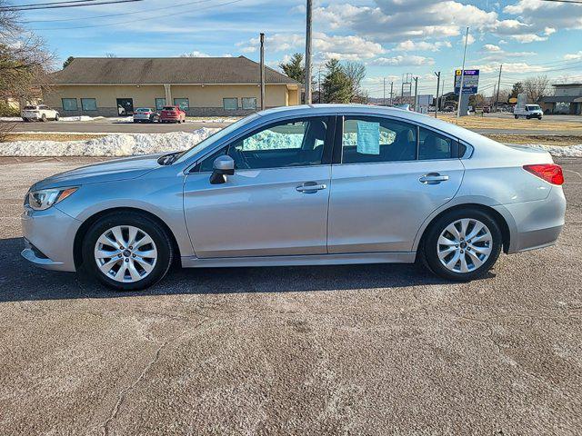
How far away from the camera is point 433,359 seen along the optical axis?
293 cm

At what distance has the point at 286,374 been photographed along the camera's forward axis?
277cm

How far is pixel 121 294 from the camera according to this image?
392 centimetres

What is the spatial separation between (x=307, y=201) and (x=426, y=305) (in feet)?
4.64

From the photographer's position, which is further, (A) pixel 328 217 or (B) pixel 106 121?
(B) pixel 106 121

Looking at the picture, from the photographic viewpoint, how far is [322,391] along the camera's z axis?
2609 mm

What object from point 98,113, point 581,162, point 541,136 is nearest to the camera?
point 581,162

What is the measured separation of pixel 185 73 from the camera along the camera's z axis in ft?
162

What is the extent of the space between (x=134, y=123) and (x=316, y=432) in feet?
130

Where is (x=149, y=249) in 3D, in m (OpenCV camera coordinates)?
(-1.31, 0.29, 3.90)

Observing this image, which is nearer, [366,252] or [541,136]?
[366,252]

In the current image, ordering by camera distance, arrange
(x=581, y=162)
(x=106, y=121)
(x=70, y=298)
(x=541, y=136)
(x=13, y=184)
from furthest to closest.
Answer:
1. (x=106, y=121)
2. (x=541, y=136)
3. (x=581, y=162)
4. (x=13, y=184)
5. (x=70, y=298)

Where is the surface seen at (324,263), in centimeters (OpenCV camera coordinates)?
(32, 45, 407)

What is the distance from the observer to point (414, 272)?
450cm

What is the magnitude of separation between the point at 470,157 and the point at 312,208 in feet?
5.38

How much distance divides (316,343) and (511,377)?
1.31 meters

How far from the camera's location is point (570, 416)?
238 centimetres

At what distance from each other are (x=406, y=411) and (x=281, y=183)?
2.14m

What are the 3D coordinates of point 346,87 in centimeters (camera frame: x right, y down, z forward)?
(831, -1940, 6234)

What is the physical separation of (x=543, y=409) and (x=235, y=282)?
2.73 m

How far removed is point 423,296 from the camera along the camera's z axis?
3.91 m

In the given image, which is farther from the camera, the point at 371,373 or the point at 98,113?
the point at 98,113

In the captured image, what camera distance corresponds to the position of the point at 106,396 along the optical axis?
255 centimetres
